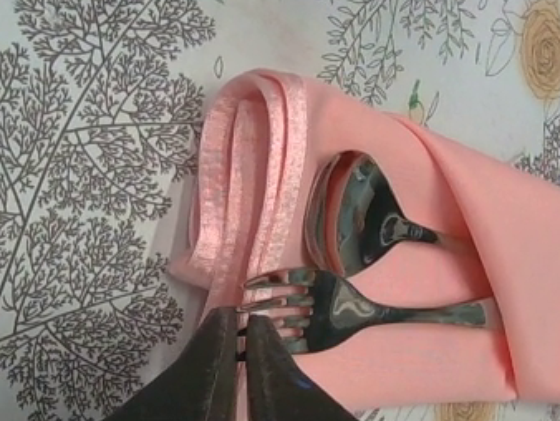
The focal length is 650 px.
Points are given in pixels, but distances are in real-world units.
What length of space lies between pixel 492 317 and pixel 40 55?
17.4 centimetres

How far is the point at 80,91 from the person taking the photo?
0.15 meters

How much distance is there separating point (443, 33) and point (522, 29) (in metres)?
0.05

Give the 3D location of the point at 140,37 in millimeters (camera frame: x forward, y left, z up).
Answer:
(161, 34, 42)

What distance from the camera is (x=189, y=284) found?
0.17 m

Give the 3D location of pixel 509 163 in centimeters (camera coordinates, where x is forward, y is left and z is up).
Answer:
(26.5, -9.1, 1.9)

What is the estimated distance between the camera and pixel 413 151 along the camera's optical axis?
0.21m

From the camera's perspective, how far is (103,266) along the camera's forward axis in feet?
0.51

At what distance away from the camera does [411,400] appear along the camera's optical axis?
0.21 m

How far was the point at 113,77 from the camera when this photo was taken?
15.6 centimetres

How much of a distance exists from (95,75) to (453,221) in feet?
0.42

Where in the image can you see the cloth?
[559,294]

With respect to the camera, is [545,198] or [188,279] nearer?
[188,279]

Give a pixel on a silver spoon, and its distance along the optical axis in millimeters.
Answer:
(357, 214), 189 millimeters

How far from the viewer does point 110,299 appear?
0.514 feet

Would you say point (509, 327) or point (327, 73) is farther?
point (509, 327)

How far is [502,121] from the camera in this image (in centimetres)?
26.1

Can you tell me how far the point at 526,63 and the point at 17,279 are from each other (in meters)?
0.22
